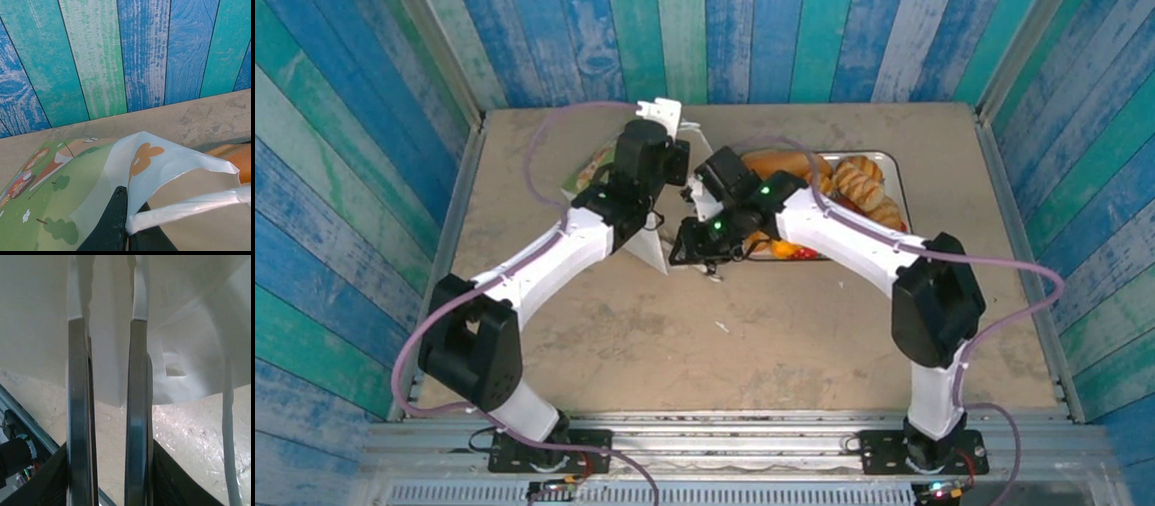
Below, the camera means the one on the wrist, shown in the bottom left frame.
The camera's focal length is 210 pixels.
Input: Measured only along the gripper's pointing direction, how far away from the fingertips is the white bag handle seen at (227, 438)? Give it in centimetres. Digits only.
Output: 7.4
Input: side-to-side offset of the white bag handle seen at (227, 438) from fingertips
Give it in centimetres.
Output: 10.9 right
